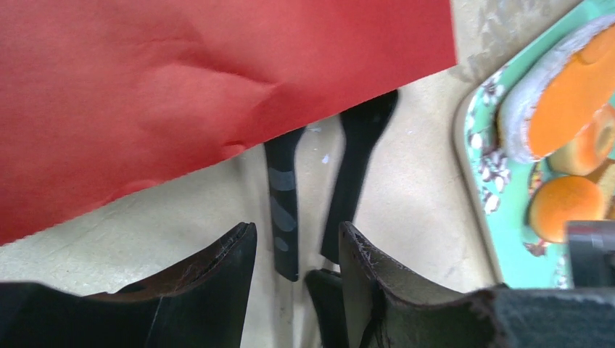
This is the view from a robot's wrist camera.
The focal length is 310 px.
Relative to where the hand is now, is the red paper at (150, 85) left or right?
Left
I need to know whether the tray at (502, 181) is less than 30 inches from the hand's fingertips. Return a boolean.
True
